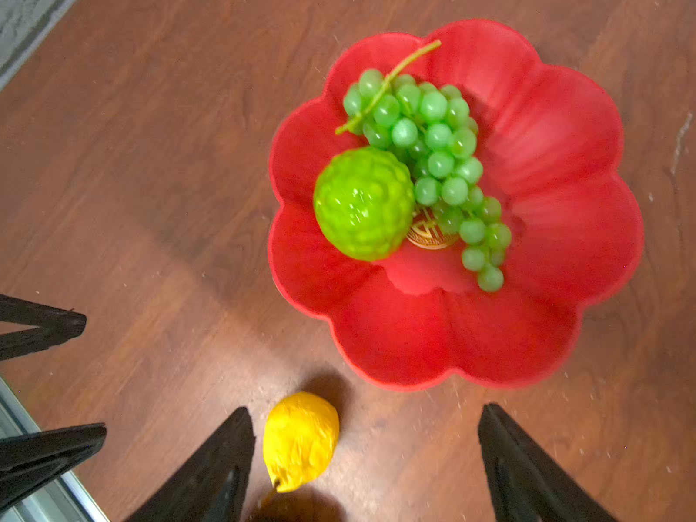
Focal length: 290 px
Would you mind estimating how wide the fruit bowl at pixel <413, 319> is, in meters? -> 0.237 m
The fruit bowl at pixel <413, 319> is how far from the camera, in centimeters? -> 23.1 cm
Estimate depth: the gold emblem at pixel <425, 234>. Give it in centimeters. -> 25.2 cm
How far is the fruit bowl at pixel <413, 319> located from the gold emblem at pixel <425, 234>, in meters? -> 0.069 m
